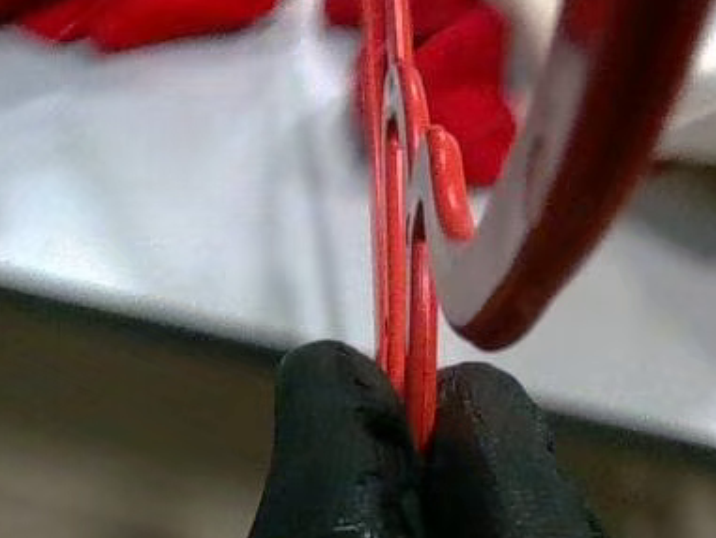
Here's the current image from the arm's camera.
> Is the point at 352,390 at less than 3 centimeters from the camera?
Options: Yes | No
No
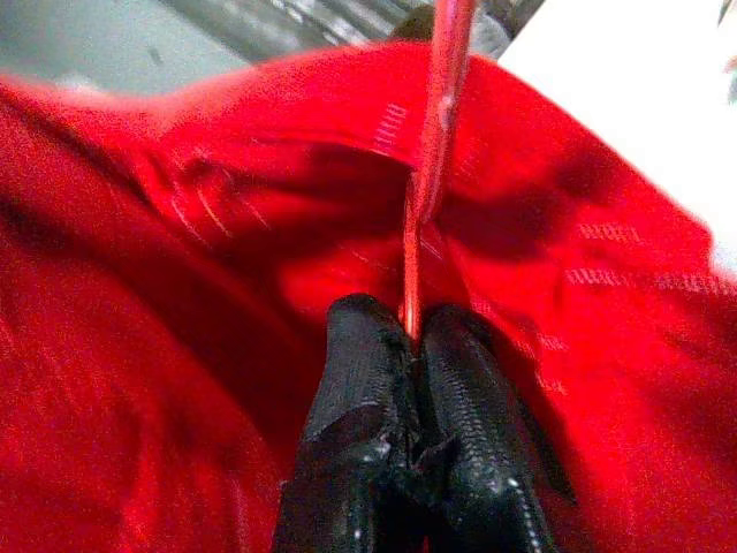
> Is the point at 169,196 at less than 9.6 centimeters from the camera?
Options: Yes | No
No
